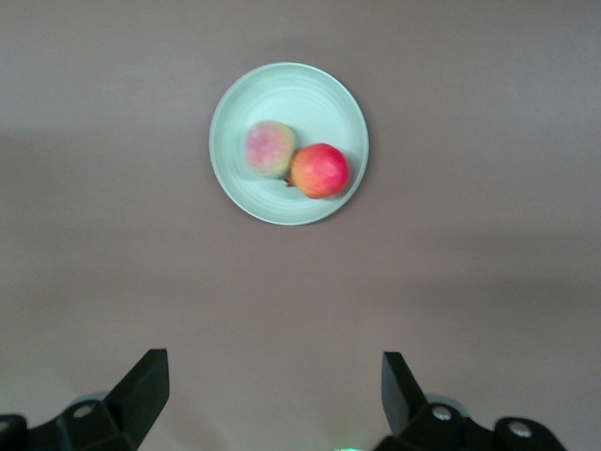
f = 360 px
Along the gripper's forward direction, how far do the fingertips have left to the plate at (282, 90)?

38.5 centimeters

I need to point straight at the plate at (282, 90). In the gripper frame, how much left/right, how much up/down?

left 1.5 centimeters, up 21.3 centimeters

